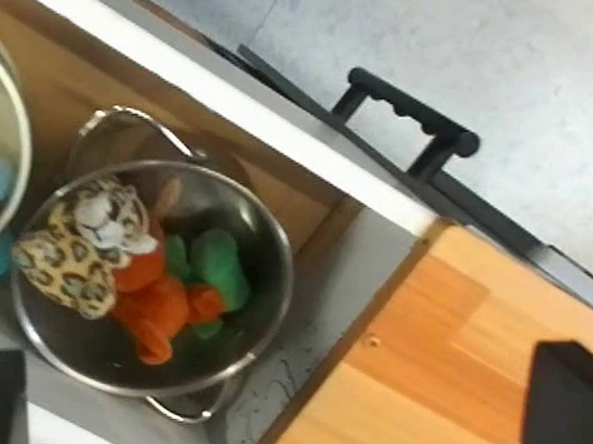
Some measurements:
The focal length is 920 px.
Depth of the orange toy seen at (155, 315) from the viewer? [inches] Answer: Roughly 17.0 inches from the viewpoint.
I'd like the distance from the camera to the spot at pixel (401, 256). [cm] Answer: The depth is 42.1 centimetres.
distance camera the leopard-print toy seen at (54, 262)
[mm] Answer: I'd estimate 395 millimetres.
